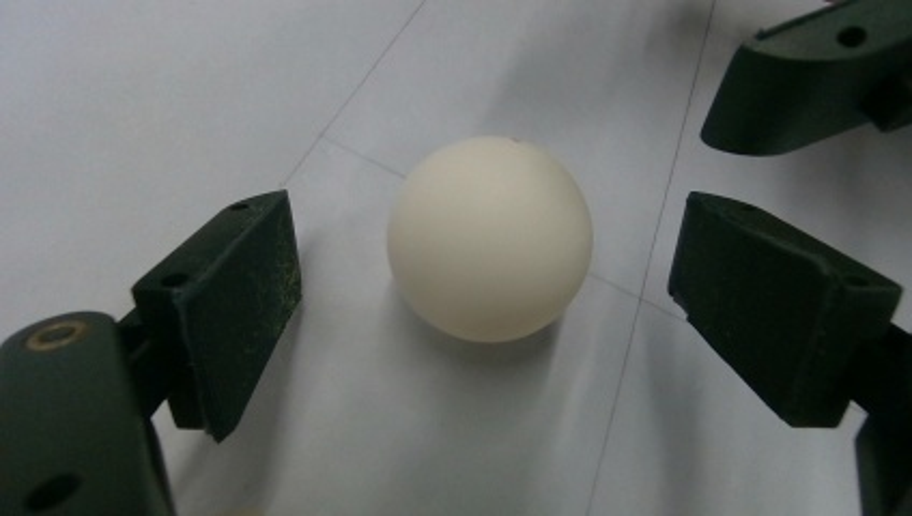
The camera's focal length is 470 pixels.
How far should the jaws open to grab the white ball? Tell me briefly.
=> The width across the white ball works out to 0.04 metres.
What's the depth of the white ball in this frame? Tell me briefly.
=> Relative to the camera, the white ball sits at a depth of 0.08 metres.
